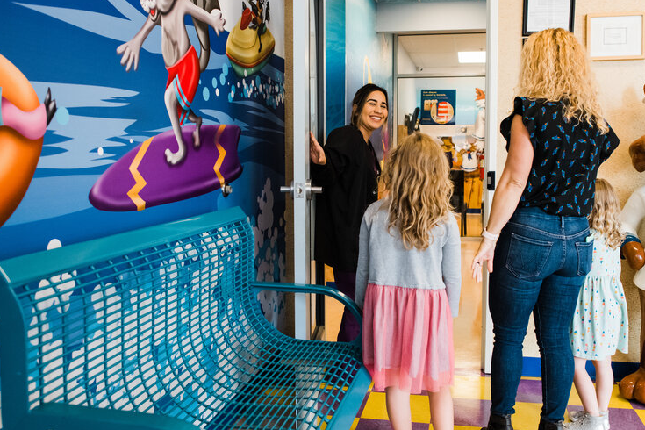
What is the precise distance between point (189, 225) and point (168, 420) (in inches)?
30.6

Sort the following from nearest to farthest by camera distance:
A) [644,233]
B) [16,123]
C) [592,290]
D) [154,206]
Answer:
1. [16,123]
2. [154,206]
3. [592,290]
4. [644,233]

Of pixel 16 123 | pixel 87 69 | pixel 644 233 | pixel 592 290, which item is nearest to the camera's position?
pixel 16 123

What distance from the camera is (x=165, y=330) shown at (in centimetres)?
144

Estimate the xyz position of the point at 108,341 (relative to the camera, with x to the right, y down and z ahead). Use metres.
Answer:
(-0.47, 0.28, 1.21)

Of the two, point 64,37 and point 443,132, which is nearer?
point 64,37

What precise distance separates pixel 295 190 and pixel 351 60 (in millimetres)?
2550

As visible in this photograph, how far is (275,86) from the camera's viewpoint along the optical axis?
108 inches

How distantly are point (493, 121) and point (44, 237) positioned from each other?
2.17m

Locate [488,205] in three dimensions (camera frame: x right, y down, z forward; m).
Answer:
(0.87, -0.05, 2.74)

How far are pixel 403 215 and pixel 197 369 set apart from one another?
0.77 m

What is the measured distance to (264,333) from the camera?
1.89 metres

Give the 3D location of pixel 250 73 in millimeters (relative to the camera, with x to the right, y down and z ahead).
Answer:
(-314, -625, 2354)

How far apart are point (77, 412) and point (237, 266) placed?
0.93 metres

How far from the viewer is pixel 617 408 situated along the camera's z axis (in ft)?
7.70

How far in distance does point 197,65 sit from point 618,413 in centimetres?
229

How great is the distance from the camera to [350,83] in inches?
165

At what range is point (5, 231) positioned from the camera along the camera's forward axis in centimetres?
109

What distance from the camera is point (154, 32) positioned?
159 centimetres

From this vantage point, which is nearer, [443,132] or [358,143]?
[358,143]

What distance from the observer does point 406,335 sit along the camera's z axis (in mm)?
1733

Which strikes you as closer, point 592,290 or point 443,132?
point 592,290

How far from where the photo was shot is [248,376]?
5.42 ft
